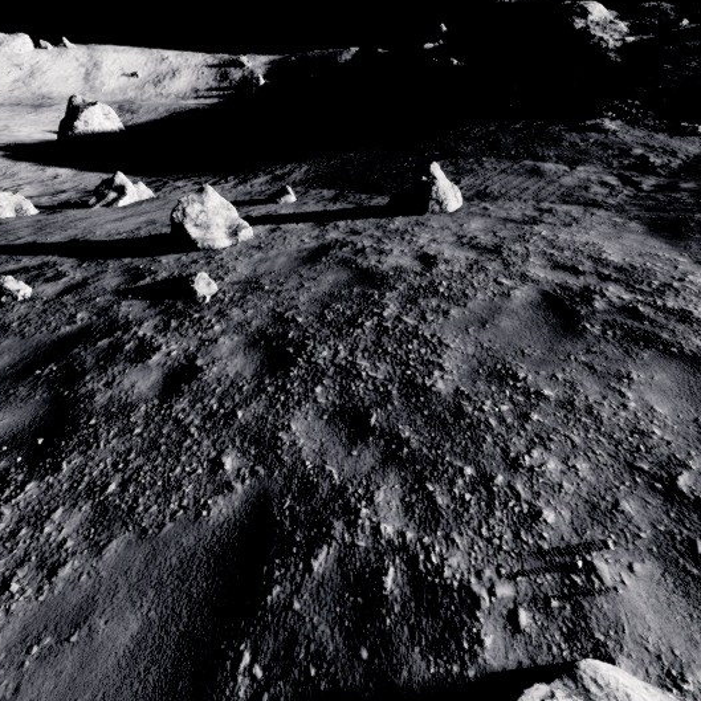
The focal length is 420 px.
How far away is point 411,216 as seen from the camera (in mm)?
9588

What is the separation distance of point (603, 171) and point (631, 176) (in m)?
0.81

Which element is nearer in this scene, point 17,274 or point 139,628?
point 139,628

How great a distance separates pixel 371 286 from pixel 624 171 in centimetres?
1024

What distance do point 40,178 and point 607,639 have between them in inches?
1264

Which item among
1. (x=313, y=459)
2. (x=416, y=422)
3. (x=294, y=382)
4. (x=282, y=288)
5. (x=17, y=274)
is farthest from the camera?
(x=17, y=274)

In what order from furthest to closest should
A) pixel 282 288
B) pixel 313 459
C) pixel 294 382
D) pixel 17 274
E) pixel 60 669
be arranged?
pixel 17 274
pixel 282 288
pixel 294 382
pixel 313 459
pixel 60 669

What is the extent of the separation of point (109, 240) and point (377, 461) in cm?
948

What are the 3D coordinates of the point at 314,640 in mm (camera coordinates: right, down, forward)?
(-180, 1455, 2159)

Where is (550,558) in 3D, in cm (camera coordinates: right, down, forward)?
(110, 114, 239)

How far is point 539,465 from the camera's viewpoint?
2.93 m

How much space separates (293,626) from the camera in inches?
87.7

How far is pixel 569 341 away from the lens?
418 cm

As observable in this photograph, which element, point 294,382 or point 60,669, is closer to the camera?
point 60,669

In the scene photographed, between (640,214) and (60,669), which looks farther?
(640,214)

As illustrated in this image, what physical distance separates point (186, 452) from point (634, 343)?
4.14 m

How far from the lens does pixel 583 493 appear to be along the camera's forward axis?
272 centimetres

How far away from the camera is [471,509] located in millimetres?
2701

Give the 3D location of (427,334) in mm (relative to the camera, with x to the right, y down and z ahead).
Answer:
(820, -176, 4537)

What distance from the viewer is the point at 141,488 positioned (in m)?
3.13

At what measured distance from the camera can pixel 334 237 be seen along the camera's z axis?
27.1ft

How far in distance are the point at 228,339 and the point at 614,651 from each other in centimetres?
424

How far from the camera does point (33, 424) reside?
3.87 metres
